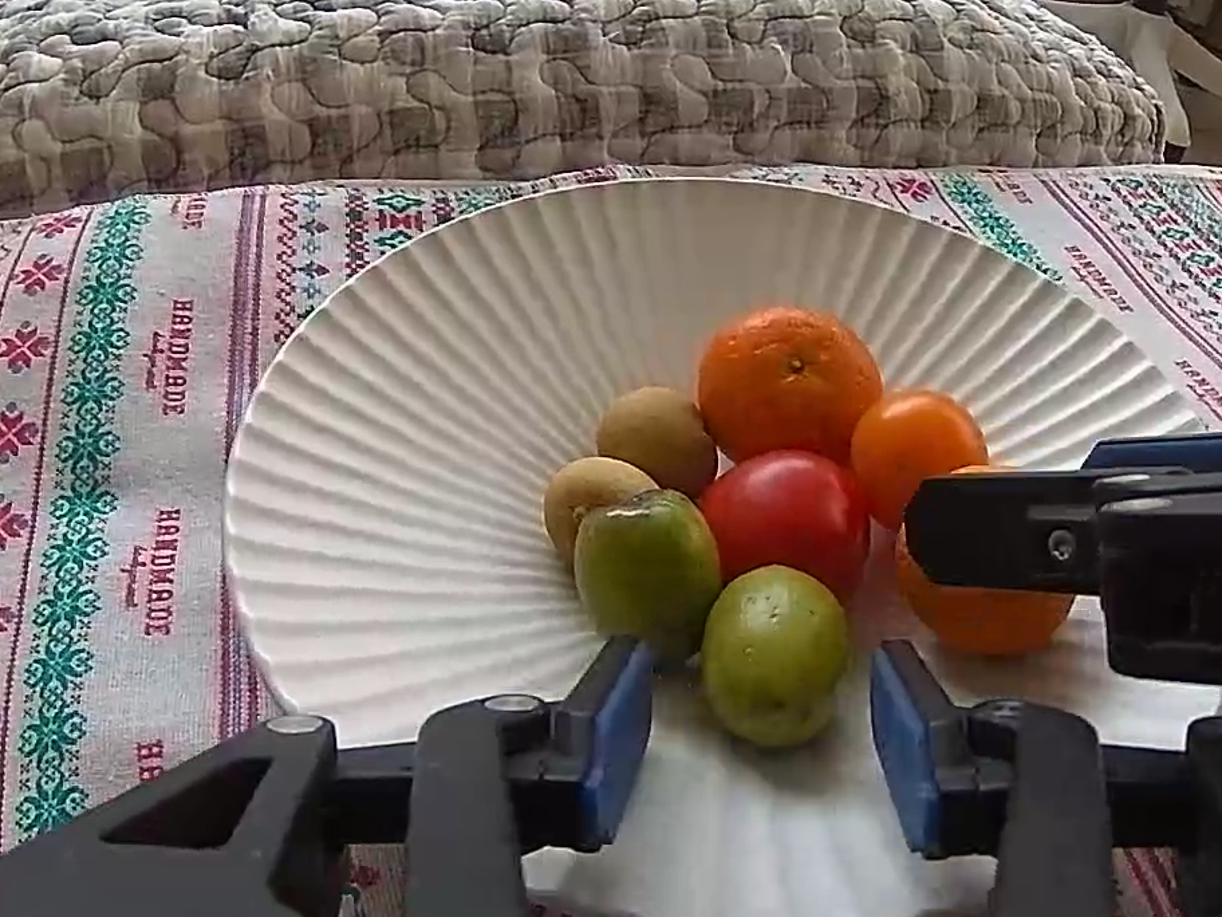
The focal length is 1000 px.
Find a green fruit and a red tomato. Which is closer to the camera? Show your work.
Green fruit: at (779, 630), depth ~ 16.9 cm
Red tomato: at (779, 510), depth ~ 19.1 cm
Compare the depths: 16.9 < 19.1
Closer: green fruit
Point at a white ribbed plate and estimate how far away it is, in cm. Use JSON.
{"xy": [399, 582], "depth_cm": 18.2}
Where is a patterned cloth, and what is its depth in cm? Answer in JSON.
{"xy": [444, 7], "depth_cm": 33.9}
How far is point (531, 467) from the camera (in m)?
0.23
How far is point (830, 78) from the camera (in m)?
0.39
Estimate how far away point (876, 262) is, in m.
0.27
